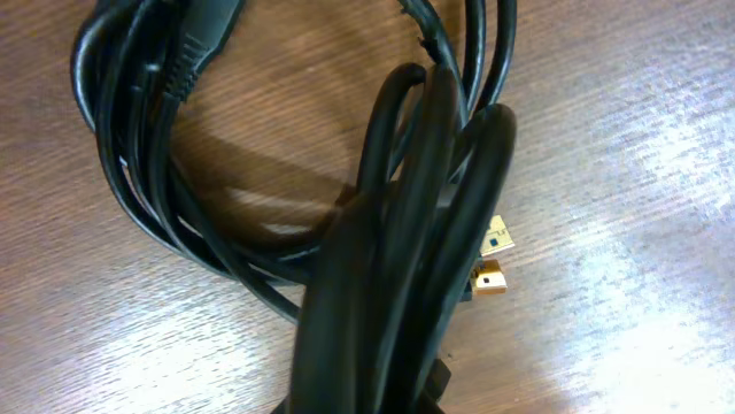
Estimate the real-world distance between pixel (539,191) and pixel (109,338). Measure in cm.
19.6 centimetres
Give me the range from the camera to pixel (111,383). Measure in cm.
17.4 centimetres
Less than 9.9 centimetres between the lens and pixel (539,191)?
no
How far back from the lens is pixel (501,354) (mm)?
173 millimetres
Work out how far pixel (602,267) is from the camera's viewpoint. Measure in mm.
159 millimetres
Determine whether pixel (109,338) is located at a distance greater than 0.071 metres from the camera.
yes
